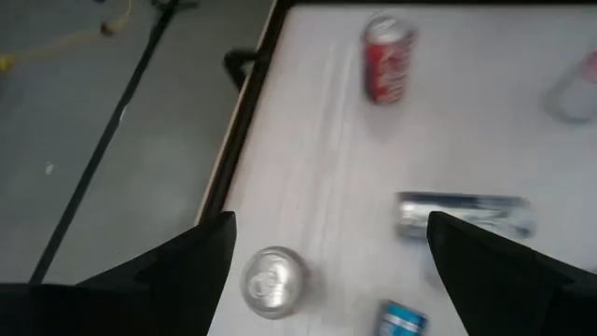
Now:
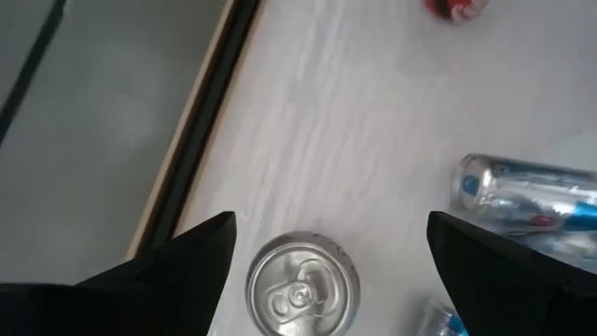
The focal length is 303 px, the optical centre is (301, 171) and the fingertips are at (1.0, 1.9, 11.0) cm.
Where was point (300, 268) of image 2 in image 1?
[270, 265]
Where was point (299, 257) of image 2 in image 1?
[271, 258]
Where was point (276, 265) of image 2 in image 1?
[258, 263]
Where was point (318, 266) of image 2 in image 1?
[280, 262]
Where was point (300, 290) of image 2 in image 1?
[271, 277]
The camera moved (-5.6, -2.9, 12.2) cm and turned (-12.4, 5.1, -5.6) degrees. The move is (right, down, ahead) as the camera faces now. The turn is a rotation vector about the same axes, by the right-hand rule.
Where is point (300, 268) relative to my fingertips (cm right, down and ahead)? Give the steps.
Same point in image 1: (270, 265)
Lens distortion: small
Without the rotation = (270, 265) rotated by (12.4, -5.1, 5.6) degrees = (239, 193)
Shift in y = 193 − 268 = -75 px
Pixels from centre = 193 − 171 = 22 px
Depth = (focal length × move down − pixels from centre × move ahead) ÷ shift = (303 × (-2.9) − 22 × 12.2) ÷ (-75) = (-878.7 − 268.4) ÷ (-75) = -1147.1 ÷ (-75) = 15.3 cm
Right of the camera = (x − centre x) × depth ÷ focal length = (300 − 301) × 15.3 ÷ 303 = -0.1 cm
Down from the camera = (y − centre y) × depth ÷ focal length = (268 − 171) × 15.3 ÷ 303 = 4.9 cm
From the fingertips = (right, down, depth) − fingertips = (-0.1, 4.9, 15.3) − (1.0, 1.9, 11.0) = (-1.1, 3.0, 4.3) cm
Would the fingertips close on that exact spot? no
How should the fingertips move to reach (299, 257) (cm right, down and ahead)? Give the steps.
Same point in image 1: (271, 258)
Lens distortion: small
Without the rotation = (271, 258) rotated by (12.4, -5.1, 5.6) degrees = (240, 186)
Shift in y = 186 − 257 = -71 px
Pixels from centre = 186 − 171 = 15 px
Depth = (focal length × move down − pixels from centre × move ahead) ÷ shift = (303 × (-2.9) − 15 × 12.2) ÷ (-71) = (-878.7 − 183) ÷ (-71) = -1061.7 ÷ (-71) = 15.0 cm
Right of the camera = (x − centre x) × depth ÷ focal length = (299 − 301) × 15.0 ÷ 303 = -0.1 cm
Down from the camera = (y − centre y) × depth ÷ focal length = (257 − 171) × 15.0 ÷ 303 = 4.3 cm
From the fingertips = (right, down, depth) − fingertips = (-0.1, 4.3, 15.0) − (1.0, 1.9, 11.0) = (-1.1, 2.4, 4.0) cm
Would the fingertips close on that exact spot? no
